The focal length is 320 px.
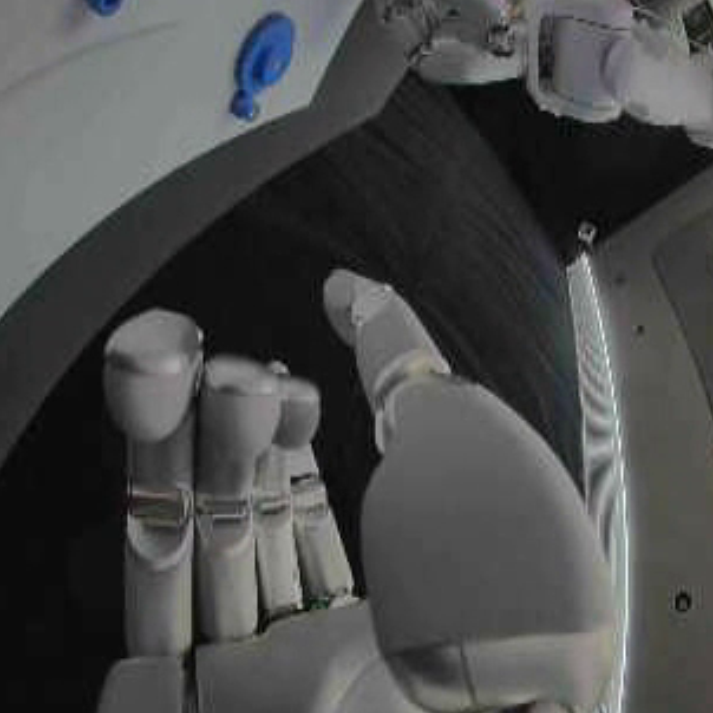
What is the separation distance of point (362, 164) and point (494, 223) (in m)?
1.048

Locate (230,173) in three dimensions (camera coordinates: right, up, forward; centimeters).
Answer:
(-14.3, 17.3, 33.7)

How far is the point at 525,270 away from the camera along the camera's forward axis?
188.9cm

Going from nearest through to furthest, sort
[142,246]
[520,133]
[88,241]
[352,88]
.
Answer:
1. [88,241]
2. [142,246]
3. [352,88]
4. [520,133]

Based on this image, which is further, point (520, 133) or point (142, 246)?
point (520, 133)

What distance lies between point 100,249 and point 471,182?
207.1cm

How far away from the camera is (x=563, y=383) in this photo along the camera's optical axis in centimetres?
166.4

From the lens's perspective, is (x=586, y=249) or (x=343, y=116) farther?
(x=586, y=249)

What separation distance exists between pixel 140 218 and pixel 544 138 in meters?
3.250

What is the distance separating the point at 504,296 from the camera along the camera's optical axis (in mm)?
1536

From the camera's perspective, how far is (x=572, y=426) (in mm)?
1565

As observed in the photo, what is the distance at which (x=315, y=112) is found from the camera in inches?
16.81

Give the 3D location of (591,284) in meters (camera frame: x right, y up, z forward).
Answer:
(2.089, 0.591, 2.415)

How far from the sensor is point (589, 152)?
227.0cm

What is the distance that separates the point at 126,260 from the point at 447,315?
1062 millimetres

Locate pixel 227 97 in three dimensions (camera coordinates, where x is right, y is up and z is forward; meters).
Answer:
(-0.104, 0.175, 0.226)

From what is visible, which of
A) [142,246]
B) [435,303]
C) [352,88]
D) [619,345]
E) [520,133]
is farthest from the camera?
[520,133]

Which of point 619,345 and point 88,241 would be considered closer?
point 88,241

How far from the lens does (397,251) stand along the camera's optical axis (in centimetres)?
112.0

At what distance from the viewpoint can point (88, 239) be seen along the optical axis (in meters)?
0.184

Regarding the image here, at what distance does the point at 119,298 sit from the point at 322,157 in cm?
96.7

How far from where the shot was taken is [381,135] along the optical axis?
140.6 cm

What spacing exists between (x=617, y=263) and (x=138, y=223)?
3.290 m
